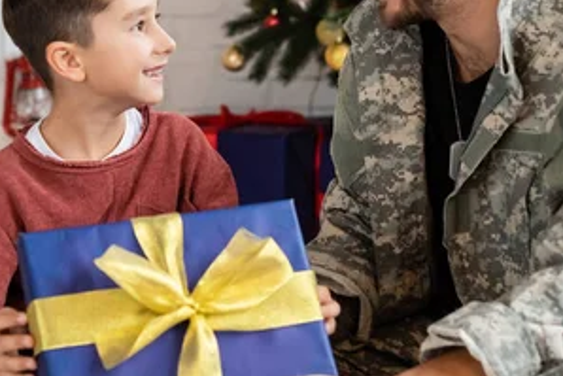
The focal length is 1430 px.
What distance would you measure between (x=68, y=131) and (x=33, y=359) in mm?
448

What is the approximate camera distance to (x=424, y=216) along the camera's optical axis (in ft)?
6.43

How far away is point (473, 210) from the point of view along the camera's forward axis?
73.6 inches

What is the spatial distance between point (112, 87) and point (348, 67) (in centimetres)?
34

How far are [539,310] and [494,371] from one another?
3.5 inches

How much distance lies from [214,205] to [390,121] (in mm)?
273

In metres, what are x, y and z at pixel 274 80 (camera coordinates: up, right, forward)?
(0.31, -0.02, 4.09)

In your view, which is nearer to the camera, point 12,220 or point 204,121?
point 12,220

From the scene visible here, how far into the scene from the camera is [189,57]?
13.4 feet

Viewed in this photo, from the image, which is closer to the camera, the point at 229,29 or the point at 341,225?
the point at 341,225

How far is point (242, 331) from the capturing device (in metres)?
1.60

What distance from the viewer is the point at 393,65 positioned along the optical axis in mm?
1987

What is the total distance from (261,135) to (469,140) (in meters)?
1.78

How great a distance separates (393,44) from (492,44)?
16 centimetres

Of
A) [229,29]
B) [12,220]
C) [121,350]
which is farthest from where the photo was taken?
[229,29]

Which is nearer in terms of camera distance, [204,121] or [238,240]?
[238,240]

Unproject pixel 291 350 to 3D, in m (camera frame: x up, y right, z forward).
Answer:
(-0.18, 0.01, 1.62)

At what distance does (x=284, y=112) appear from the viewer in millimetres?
3772

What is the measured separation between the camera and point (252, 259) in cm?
161

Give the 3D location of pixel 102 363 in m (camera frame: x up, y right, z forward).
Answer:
(-0.19, -0.19, 1.56)

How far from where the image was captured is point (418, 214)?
196cm

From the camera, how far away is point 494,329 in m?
1.56

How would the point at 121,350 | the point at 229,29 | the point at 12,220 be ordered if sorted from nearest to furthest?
1. the point at 121,350
2. the point at 12,220
3. the point at 229,29
